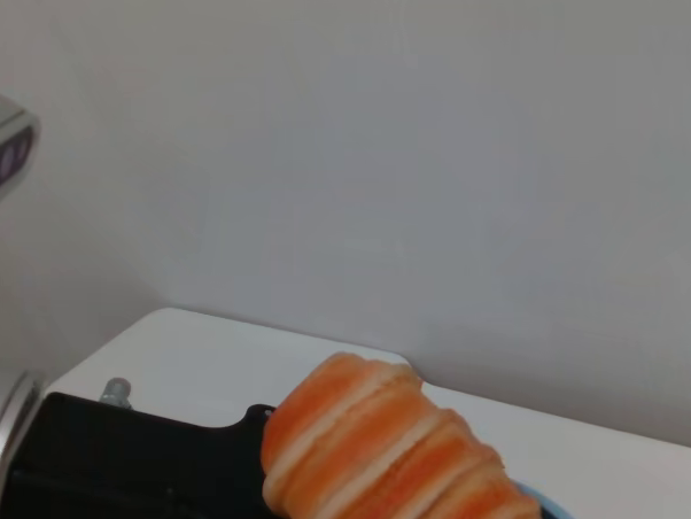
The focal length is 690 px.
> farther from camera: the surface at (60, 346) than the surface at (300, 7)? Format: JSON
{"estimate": true}
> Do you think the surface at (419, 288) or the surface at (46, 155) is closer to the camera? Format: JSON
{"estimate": "surface at (419, 288)"}
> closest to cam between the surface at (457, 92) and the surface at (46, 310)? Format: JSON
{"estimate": "surface at (457, 92)"}
